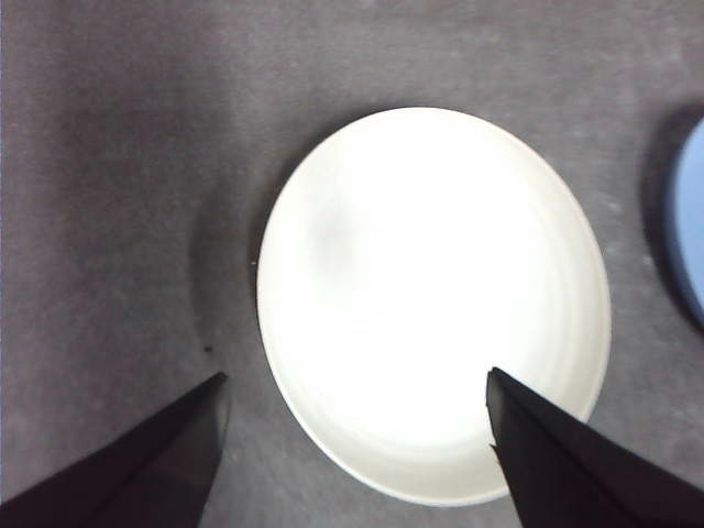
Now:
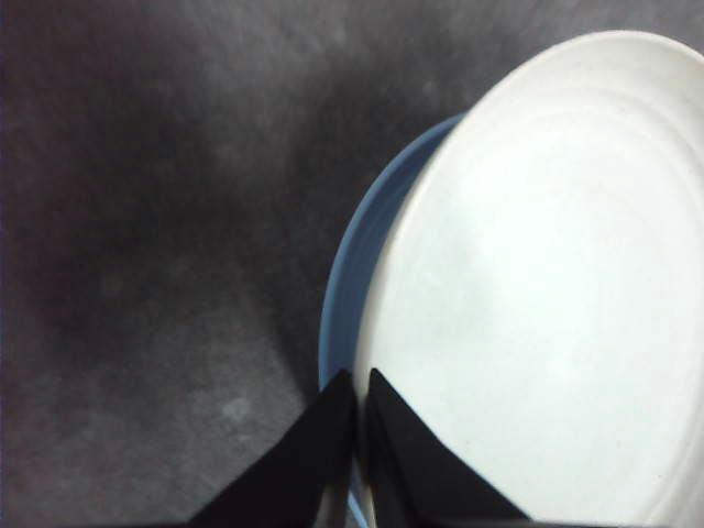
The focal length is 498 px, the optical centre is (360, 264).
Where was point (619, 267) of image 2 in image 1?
out of view
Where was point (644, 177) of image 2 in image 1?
out of view
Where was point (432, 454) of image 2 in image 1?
on the gripper
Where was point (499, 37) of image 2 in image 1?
out of view
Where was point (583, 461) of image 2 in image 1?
out of view
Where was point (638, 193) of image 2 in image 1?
out of view
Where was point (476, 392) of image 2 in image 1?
out of view
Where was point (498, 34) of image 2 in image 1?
out of view
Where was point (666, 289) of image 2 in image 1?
out of view
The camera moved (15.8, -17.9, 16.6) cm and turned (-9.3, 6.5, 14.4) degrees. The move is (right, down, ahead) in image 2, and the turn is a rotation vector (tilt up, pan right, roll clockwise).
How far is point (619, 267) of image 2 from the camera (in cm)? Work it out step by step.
In image 1: out of view, so can't triangulate
Estimated depth ≈ 18.7 cm
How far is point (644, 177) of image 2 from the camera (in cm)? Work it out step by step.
In image 1: out of view, so can't triangulate
Estimated depth ≈ 19.1 cm
